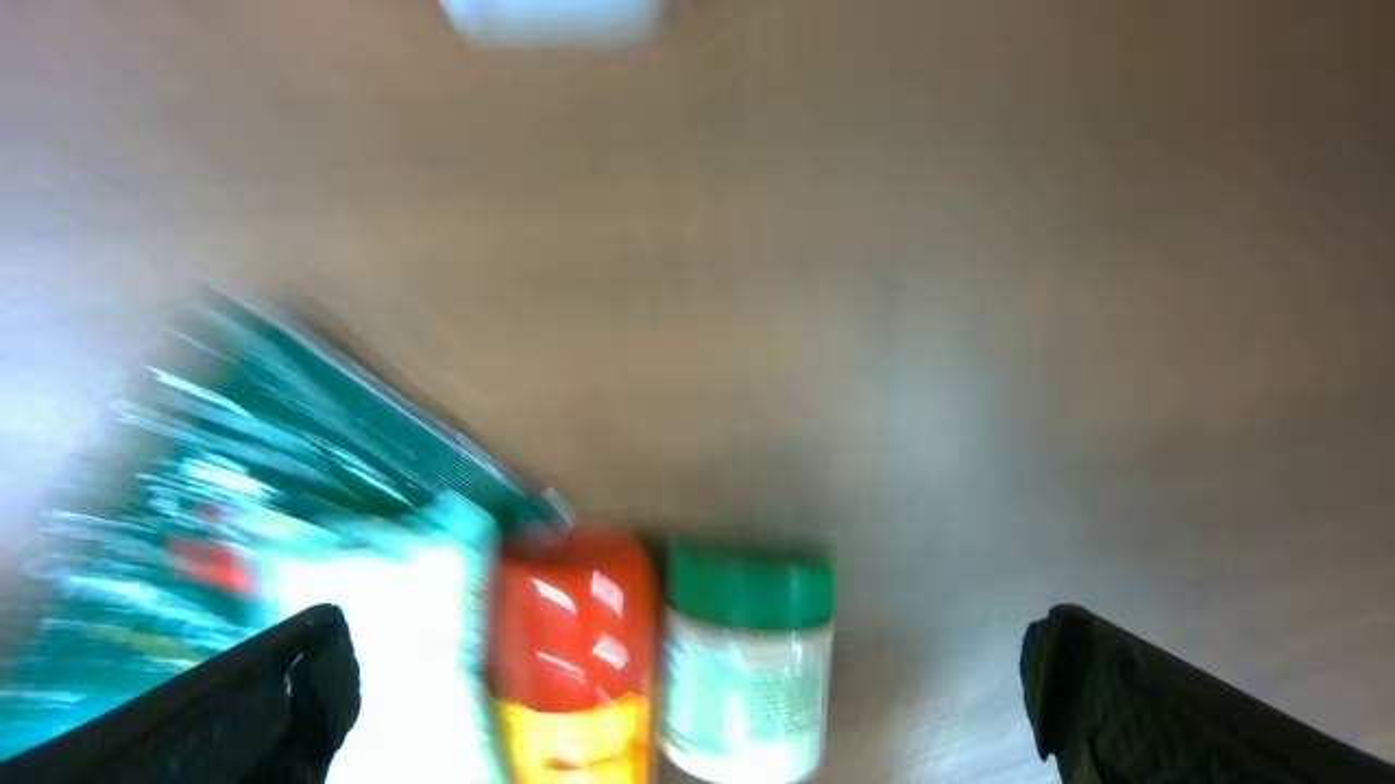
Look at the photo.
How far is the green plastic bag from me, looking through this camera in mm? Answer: 254
